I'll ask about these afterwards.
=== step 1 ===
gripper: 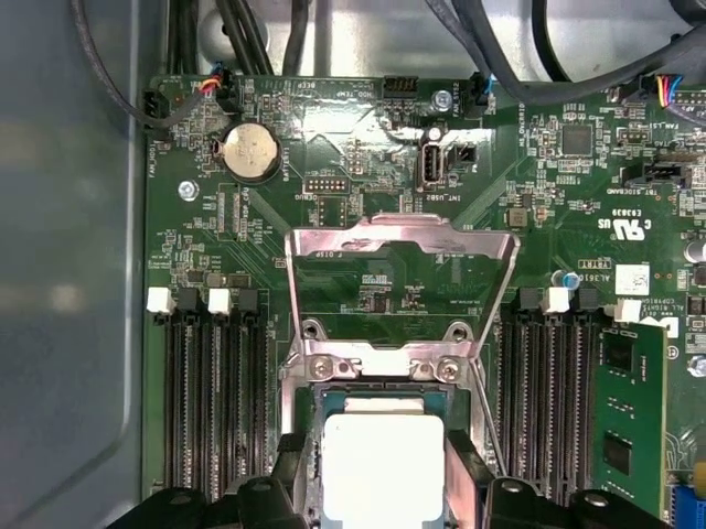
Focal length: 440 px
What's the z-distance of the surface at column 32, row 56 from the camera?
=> 10.7 centimetres
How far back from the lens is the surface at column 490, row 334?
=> 16.4 centimetres
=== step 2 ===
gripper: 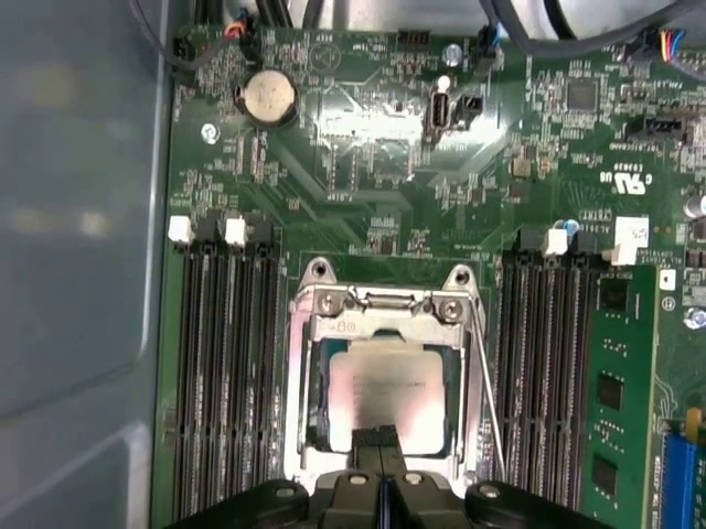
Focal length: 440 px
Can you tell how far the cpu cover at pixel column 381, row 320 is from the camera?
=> 16.5 centimetres
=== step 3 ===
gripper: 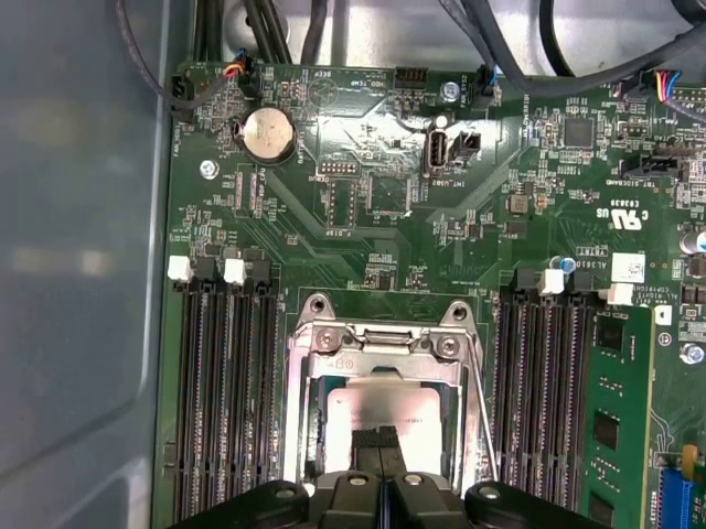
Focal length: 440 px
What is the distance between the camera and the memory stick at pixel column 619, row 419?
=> 14.9 centimetres
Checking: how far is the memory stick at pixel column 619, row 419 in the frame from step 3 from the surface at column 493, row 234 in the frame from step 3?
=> 7.9 centimetres
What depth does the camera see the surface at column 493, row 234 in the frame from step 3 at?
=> 17.3 centimetres
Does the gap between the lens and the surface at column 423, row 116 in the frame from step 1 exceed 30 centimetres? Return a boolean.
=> false
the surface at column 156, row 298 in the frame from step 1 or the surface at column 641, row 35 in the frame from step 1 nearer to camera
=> the surface at column 156, row 298 in the frame from step 1
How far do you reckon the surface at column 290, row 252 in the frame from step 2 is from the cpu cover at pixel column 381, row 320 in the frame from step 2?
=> 4.4 centimetres
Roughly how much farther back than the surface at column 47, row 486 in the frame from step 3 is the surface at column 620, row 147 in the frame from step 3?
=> 5.4 centimetres
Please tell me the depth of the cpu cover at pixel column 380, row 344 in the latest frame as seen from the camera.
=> 16.8 centimetres
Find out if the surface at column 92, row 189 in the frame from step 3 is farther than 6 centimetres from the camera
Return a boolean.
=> true
